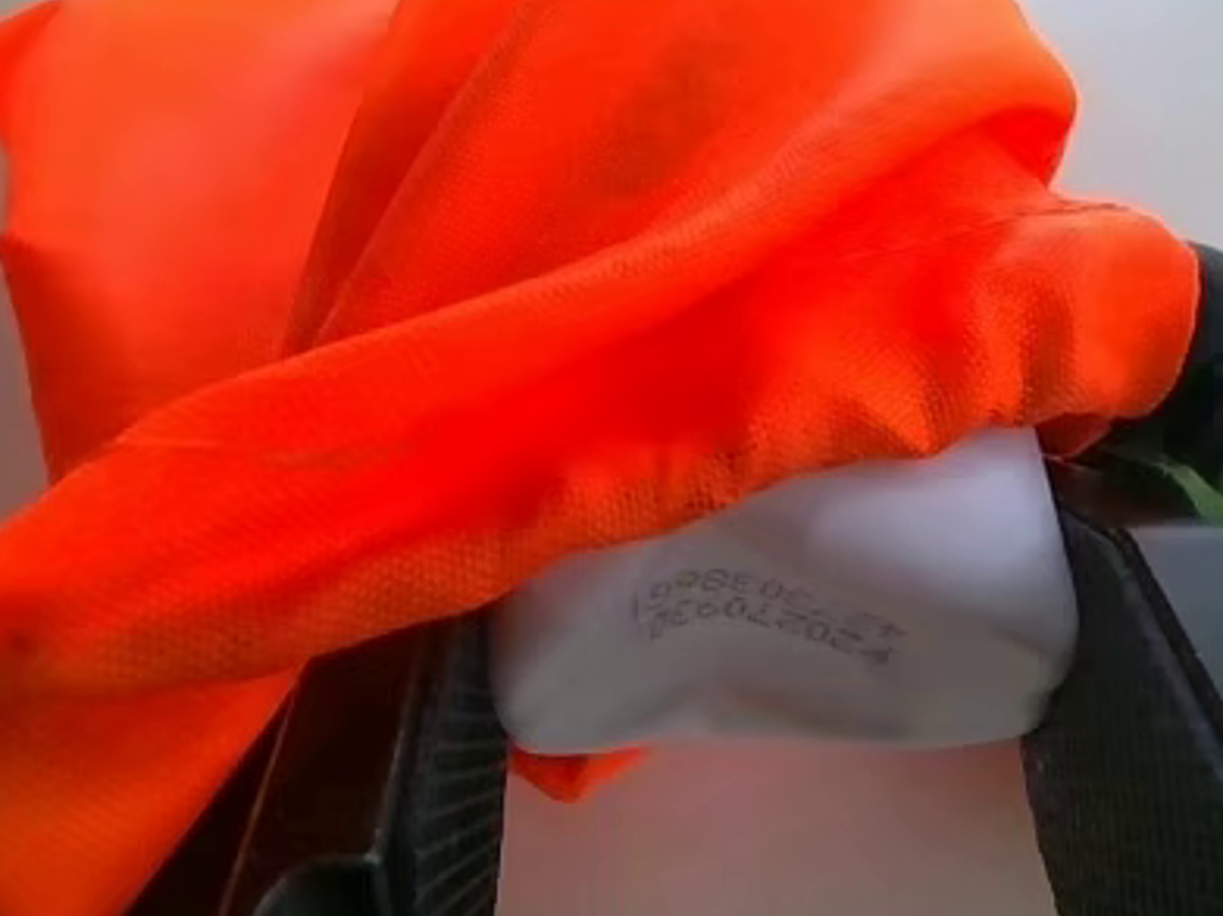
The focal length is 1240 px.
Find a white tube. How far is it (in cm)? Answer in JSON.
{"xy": [783, 604], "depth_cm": 7.2}
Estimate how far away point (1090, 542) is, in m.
0.072
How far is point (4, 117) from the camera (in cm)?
16.4
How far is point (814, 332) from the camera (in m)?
0.069
